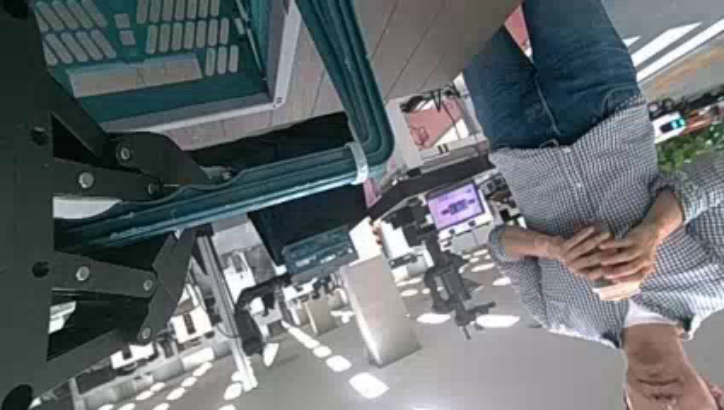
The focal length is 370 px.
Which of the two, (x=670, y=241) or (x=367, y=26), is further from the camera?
(x=670, y=241)

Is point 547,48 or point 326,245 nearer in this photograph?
point 547,48

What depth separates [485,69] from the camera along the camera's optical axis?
101.5 centimetres

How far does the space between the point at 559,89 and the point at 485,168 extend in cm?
130.2

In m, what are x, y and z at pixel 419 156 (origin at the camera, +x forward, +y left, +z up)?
(2.027, -0.299, 0.291)

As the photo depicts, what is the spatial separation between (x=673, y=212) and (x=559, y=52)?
1.493 ft

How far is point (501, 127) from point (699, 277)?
56.1 cm

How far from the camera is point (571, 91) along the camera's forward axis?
89.3 cm

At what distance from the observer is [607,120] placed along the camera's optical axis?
2.759 feet

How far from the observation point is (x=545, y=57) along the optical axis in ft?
3.104

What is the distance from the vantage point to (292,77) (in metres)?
0.612

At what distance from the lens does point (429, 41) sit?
652 millimetres

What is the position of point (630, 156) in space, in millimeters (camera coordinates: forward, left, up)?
(854, -619, 124)

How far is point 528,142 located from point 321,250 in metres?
1.702

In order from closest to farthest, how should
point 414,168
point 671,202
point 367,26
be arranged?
point 367,26
point 671,202
point 414,168

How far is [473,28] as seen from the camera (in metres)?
0.663

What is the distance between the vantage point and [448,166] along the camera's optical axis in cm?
213.1

